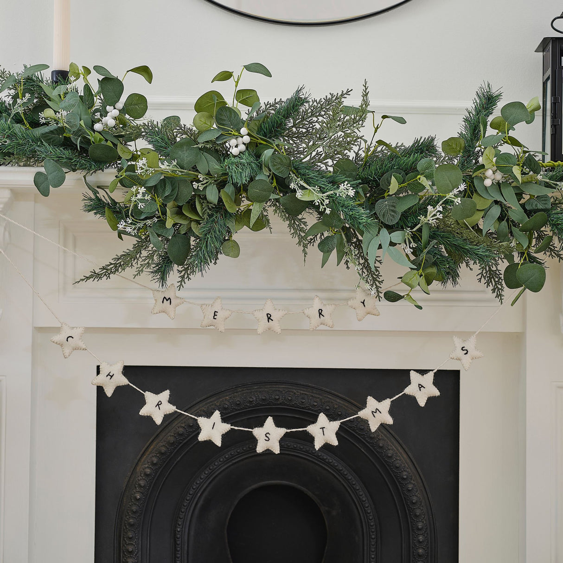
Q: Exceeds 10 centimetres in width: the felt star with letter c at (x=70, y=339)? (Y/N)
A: N
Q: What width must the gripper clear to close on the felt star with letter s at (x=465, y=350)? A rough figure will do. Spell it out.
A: Seven centimetres
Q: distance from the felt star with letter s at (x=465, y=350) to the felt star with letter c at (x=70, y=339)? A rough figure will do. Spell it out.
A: Eighty-two centimetres
